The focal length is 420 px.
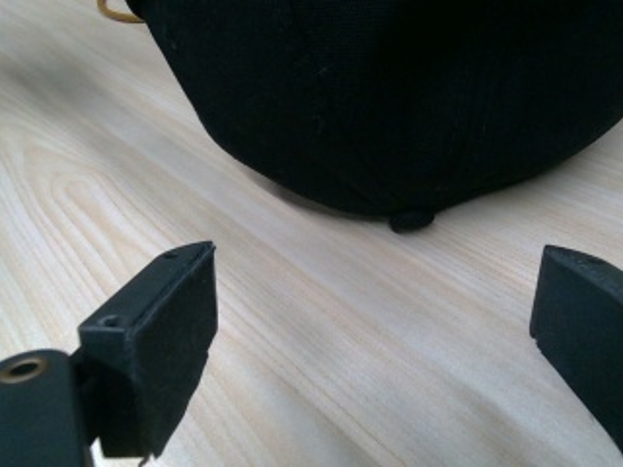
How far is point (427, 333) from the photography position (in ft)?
0.431

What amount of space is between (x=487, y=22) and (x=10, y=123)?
0.900ft

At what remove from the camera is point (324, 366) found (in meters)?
0.130

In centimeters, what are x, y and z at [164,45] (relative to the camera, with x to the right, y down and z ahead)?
(-4.8, -6.1, 14.0)

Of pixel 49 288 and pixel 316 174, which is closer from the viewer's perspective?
pixel 316 174

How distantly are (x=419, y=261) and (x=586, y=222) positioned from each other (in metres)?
0.063

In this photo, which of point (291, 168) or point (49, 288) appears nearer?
point (291, 168)

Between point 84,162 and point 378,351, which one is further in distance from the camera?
point 84,162

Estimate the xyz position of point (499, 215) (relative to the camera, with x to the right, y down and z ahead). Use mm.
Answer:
(71, -7, 157)

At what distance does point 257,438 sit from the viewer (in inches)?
4.71

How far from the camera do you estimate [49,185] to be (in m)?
0.215

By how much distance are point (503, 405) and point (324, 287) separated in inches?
2.61

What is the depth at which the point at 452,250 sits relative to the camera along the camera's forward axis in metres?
0.150

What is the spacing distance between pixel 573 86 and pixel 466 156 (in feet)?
0.137

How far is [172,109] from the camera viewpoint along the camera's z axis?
0.802 feet

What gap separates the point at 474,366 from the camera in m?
0.122

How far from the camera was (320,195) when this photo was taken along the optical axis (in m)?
0.157
